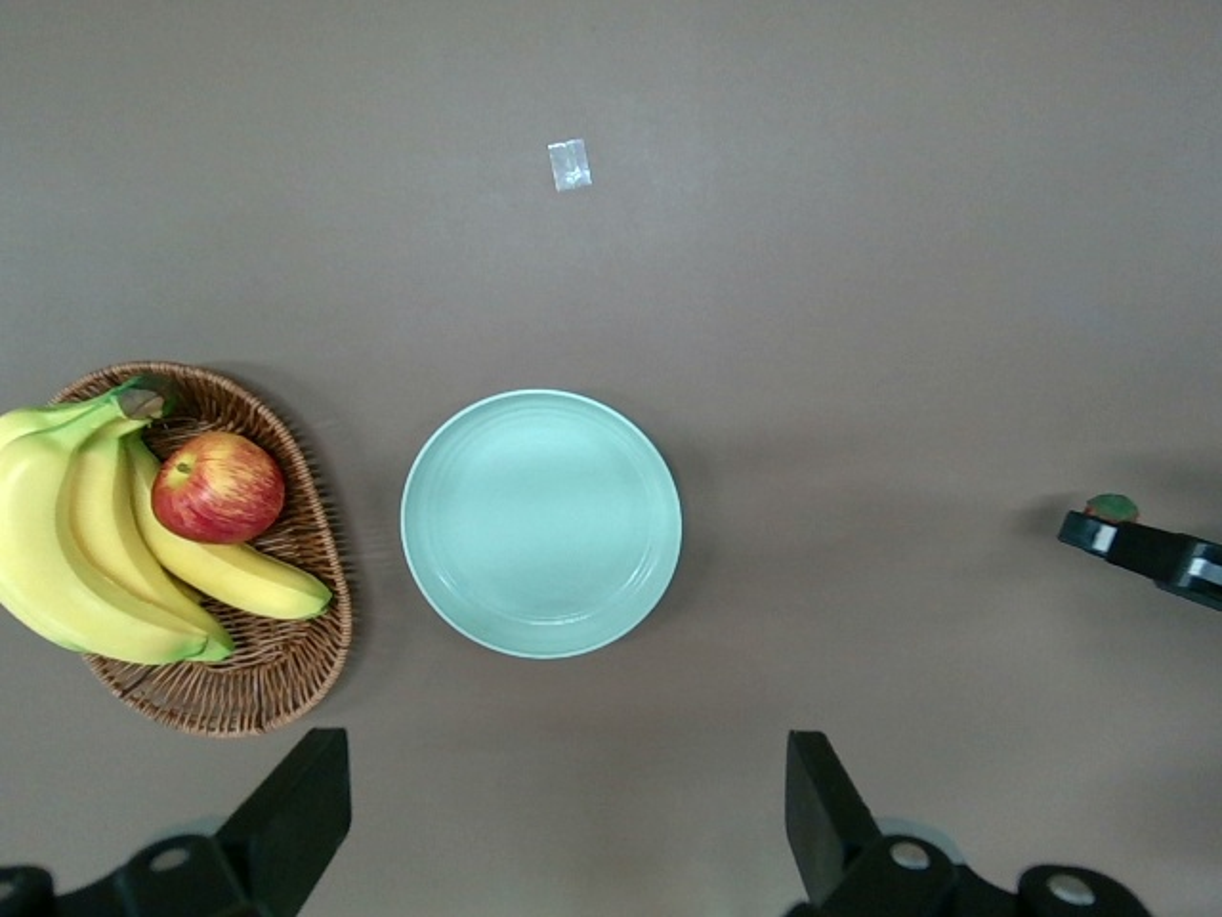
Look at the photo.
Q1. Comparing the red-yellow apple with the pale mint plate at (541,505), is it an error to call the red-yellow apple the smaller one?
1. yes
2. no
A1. 2.

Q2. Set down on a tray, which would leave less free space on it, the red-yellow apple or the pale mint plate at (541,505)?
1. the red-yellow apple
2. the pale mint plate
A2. 2.

